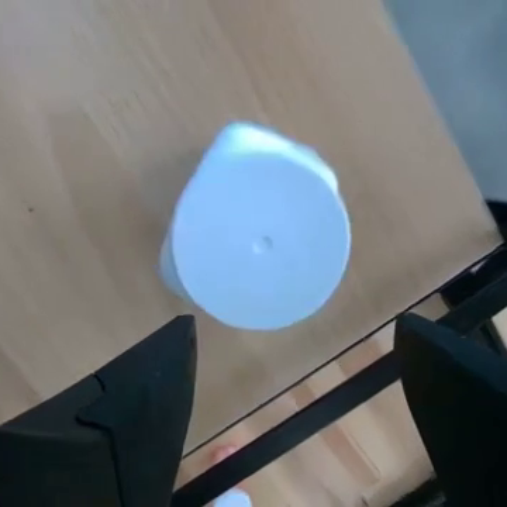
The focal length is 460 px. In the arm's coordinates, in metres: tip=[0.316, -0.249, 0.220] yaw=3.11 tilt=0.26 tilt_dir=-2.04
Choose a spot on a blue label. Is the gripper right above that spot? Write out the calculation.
Blue label: pixel (258, 247)
Spot straight below the gripper: (267, 277)
Gap right in the image ~ -0.012 m
Gap up in the image ~ 0.021 m
Image right, in the arm's axes = (cos(yaw), sin(yaw)) = (cos(3.11), sin(3.11)) = (-1.000, 0.032)
Image up, in the arm's axes = (-sin(yaw), cos(yaw)) = (-0.032, -1.000)
Move = gap right * image right + gap up * image up = -0.012 * (-1.000, 0.032) + 0.021 * (-0.032, -1.000) = (0.011, -0.021) m
Goal = tip + move = (0.316, -0.249) + (0.011, -0.021) = (0.327, -0.270) m
Length of the move = sqrt(0.011**2 + (-0.021)**2) = 0.024 m
Lined up (within 0.02 m)? 0.024 >= 0.02, so no
